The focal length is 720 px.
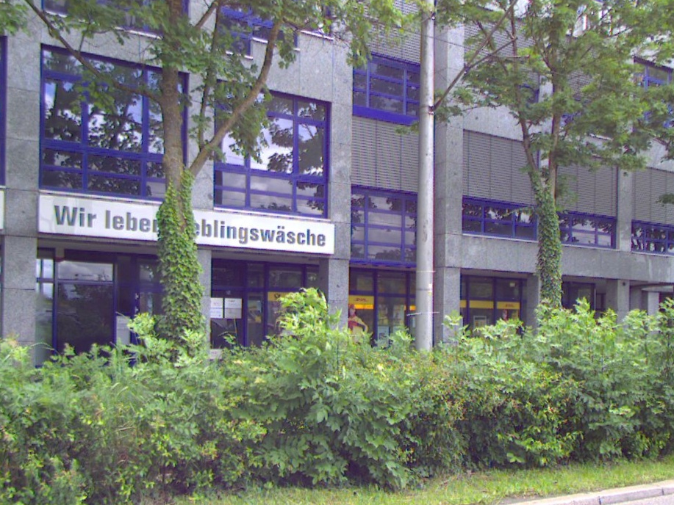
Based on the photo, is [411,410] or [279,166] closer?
[411,410]

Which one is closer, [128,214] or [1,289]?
[1,289]

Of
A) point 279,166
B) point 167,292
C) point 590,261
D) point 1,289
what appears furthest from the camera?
point 590,261

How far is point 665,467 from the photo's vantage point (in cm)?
767

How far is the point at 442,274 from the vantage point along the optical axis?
2003cm

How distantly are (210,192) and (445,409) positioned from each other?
10.7 metres

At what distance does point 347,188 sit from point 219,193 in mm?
3558

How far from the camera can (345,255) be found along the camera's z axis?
18.9m

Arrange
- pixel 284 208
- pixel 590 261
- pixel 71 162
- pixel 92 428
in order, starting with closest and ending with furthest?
pixel 92 428 → pixel 71 162 → pixel 284 208 → pixel 590 261

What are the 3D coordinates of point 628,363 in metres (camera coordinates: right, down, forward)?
(3.26, 1.22, 8.27)

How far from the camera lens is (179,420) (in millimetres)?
5454

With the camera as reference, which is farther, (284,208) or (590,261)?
(590,261)

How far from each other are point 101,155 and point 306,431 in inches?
420

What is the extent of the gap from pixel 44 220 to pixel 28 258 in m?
0.79

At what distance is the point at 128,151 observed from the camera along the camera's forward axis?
15.3m

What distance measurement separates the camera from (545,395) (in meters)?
7.60

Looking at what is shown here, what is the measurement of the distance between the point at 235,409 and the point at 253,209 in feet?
36.7

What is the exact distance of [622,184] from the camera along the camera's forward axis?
24570 mm

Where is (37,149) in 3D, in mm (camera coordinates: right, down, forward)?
(-5956, -1970, 14251)

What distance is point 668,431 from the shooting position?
8528 millimetres

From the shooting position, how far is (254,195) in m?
17.0

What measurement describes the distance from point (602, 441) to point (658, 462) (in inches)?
27.4

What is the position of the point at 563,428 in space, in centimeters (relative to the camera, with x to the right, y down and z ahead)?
(241, 181, 776)
